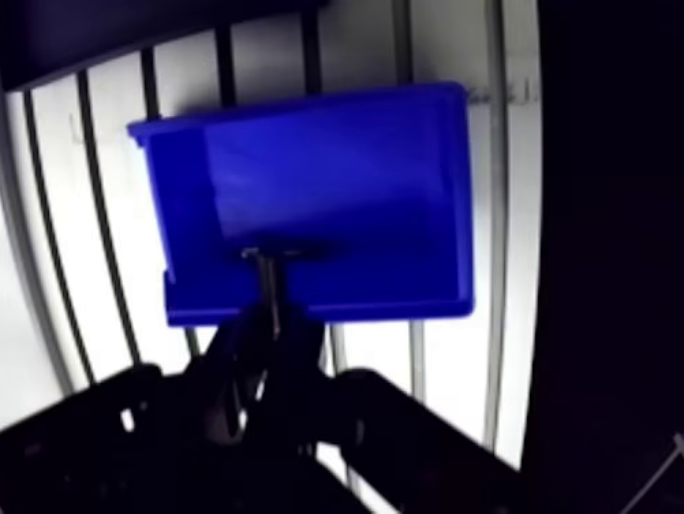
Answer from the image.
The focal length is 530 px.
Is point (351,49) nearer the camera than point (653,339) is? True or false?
true

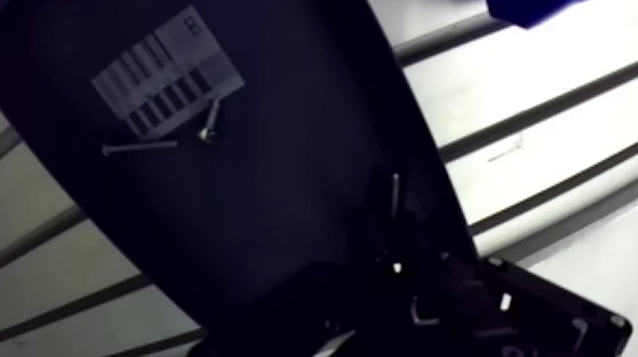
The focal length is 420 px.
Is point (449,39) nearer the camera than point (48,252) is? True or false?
true

